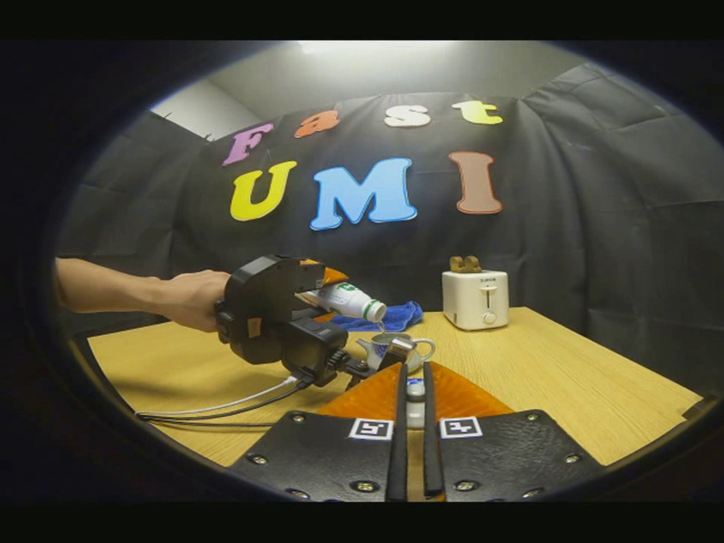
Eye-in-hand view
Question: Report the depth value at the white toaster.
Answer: 46.8 cm

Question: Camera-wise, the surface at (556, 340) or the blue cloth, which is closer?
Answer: The surface at (556, 340)

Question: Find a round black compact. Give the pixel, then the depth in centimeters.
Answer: There isn't a round black compact in this view.

